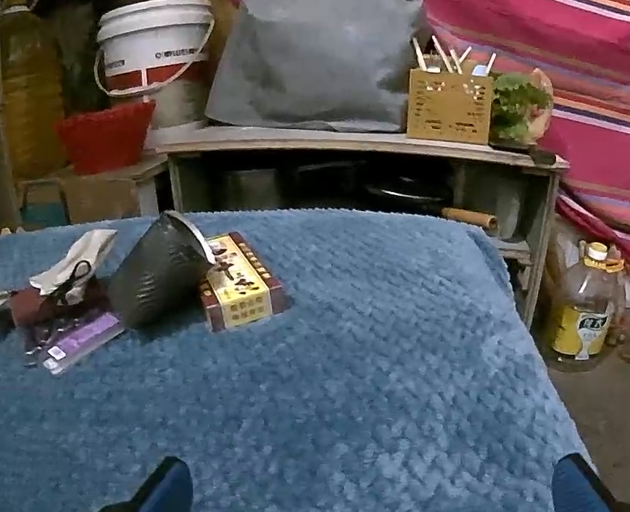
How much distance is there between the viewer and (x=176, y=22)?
912mm

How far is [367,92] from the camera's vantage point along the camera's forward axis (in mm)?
806

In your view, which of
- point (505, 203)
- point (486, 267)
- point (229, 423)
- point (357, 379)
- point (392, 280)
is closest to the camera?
point (229, 423)

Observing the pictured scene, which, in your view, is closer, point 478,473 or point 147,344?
point 478,473

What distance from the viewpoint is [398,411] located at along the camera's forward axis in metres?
0.224

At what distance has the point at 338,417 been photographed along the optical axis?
0.224m

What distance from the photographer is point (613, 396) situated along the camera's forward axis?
2.893ft

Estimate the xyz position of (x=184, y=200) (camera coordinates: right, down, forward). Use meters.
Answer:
(-0.269, -0.119, 0.893)

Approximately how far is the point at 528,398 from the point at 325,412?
0.116m

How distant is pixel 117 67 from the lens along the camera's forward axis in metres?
0.942

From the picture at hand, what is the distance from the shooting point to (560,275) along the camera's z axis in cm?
101.8

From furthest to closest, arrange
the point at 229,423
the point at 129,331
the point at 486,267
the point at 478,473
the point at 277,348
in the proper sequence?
the point at 486,267 → the point at 129,331 → the point at 277,348 → the point at 229,423 → the point at 478,473

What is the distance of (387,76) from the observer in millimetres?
785

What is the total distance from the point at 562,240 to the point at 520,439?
43.04 inches

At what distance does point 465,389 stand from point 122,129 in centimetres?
83.0

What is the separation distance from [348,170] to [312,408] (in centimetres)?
75.6

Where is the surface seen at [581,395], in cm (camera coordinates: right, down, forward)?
(63.6, 32.0, 89.6)

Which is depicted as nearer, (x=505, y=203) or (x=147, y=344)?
(x=147, y=344)

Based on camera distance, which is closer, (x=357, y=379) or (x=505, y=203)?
(x=357, y=379)

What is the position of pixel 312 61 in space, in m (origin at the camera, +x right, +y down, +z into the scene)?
(-0.014, -0.381, 0.815)

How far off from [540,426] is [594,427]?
833 mm

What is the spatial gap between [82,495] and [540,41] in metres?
1.232

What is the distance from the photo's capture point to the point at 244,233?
0.460m
